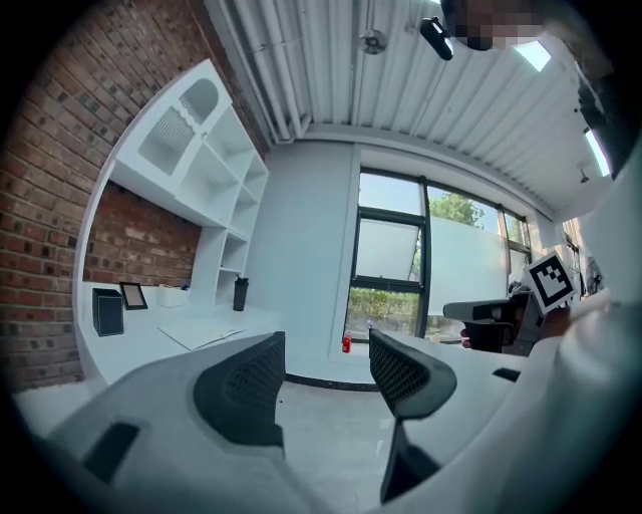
[request] in the picture how much farther away point (x=451, y=154) is than point (x=238, y=272)
[reply] Roughly 0.35 meters.
[request] If I'm looking through this camera, how far away is point (x=390, y=386)?
[reply] Roughly 0.06 meters.
[request] the depth at the point near (x=202, y=332)?
[reply] Roughly 0.46 meters.
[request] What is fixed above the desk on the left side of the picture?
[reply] It is a white shelving unit with open compartments.
[request] Which is closest to the camera between point (x=284, y=238) and point (x=234, y=329)?
[reply] Point (x=234, y=329).
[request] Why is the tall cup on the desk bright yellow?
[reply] The tall cup-like container on the desk is actually black, not yellow.
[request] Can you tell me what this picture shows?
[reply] A fisheye view from a gripper shows a bright room with a white desk and shelves against a brick wall, tall windows, and a white corrugated ceiling, with the gripper's dark fingers in front.
